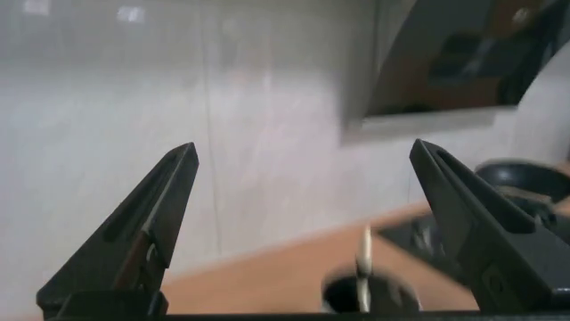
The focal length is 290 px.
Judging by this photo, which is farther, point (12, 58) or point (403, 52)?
point (403, 52)

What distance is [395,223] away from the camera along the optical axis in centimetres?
102.9

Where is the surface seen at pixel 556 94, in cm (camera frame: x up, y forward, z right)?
(36.4, 151.1, 143.3)

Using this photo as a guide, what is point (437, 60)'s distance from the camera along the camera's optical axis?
0.81 metres

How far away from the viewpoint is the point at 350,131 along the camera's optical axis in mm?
961

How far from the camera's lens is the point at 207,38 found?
2.232ft

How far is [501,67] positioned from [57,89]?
1284 mm

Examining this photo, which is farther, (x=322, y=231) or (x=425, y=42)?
(x=322, y=231)

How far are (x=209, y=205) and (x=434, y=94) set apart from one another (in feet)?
2.50

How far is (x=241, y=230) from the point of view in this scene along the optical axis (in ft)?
2.85

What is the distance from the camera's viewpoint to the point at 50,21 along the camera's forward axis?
544 mm

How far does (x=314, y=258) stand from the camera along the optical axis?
0.82 metres

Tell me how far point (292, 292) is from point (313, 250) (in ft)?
0.64

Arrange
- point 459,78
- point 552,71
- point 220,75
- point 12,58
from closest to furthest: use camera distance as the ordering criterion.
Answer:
point 12,58
point 220,75
point 459,78
point 552,71

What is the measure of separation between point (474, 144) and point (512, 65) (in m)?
0.39

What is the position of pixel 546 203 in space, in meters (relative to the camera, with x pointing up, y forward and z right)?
(-0.136, 0.958, 0.877)

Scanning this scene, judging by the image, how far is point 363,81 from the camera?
93.2 centimetres

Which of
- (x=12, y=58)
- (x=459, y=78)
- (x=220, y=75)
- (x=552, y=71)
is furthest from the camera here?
(x=552, y=71)

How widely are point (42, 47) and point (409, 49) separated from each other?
80.8cm

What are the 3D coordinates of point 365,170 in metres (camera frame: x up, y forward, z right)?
(-0.027, 1.047, 0.293)

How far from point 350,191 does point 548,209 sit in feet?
2.14

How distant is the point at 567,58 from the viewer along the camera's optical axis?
1.45 m

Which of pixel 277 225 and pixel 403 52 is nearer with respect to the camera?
pixel 403 52
